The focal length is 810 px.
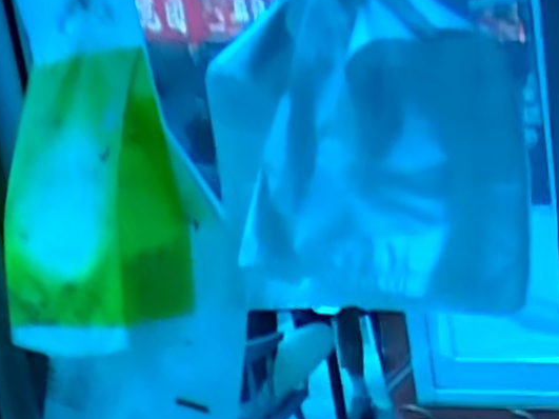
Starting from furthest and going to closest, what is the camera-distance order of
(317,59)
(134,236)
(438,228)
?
1. (134,236)
2. (317,59)
3. (438,228)

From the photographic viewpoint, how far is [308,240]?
1.854 ft

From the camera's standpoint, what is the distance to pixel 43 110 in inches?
27.57

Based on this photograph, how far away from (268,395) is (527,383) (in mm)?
1318

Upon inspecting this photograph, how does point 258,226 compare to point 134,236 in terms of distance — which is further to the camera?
point 134,236

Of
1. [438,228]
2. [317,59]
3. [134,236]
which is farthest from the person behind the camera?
[134,236]

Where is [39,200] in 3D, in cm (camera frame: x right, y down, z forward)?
(-19.0, -0.6, 67.0)

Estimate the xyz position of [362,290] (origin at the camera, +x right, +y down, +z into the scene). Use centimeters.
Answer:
(5.6, 5.4, 54.1)

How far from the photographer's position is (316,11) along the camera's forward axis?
1.837 ft

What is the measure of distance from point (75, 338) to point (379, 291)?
0.26 metres

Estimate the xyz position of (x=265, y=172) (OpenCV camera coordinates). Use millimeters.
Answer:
(-9, -27, 591)

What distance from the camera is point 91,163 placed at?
2.098ft

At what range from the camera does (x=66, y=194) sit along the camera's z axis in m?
0.65

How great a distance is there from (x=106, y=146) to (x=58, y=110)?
3.02 inches

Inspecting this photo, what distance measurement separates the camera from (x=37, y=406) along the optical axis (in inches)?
31.37

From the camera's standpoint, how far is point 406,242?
52.7cm

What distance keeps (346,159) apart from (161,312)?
7.93 inches

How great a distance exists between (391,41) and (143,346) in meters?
0.36

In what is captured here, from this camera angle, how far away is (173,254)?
658mm

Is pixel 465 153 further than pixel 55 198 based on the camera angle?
No

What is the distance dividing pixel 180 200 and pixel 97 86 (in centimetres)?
10.8

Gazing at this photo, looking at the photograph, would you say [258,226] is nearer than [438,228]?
No

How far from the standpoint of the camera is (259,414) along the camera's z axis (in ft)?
8.80
